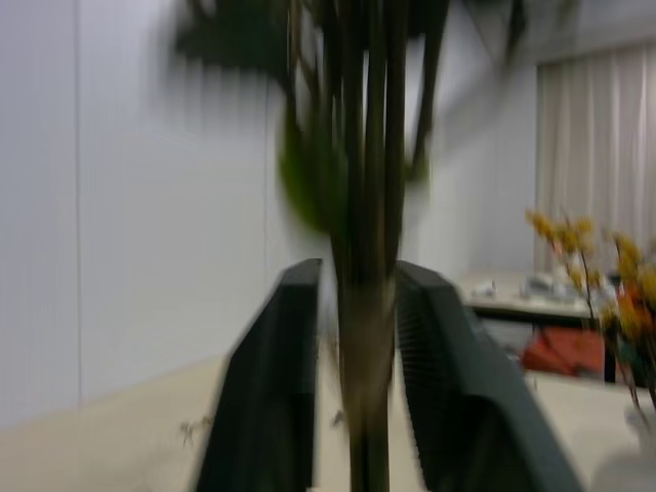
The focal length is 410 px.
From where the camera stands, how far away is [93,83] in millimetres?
530

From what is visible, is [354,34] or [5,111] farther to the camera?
[5,111]

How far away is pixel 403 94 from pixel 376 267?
43 mm

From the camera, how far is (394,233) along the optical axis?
0.098 m

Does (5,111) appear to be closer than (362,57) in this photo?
No

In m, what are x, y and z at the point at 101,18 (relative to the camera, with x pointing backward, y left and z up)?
(-0.530, 0.300, 0.304)

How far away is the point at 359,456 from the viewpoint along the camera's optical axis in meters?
0.105

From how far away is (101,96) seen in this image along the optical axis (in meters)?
0.539

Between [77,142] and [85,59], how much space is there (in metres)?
0.109

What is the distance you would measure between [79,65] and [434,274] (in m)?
0.599

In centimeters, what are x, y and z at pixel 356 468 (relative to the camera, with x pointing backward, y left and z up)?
(-10.6, -0.7, -5.9)

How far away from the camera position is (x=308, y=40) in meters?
0.099

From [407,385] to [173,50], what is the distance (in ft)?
0.371

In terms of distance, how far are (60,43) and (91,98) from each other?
0.069 meters

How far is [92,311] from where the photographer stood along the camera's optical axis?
54.8 cm

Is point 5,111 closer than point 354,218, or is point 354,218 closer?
point 354,218

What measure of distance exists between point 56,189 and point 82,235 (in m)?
0.066

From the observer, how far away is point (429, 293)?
77 millimetres

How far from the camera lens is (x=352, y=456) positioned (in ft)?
0.350

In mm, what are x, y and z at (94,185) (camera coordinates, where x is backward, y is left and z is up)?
(-541, 315, 85)

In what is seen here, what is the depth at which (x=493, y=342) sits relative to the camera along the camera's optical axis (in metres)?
0.068
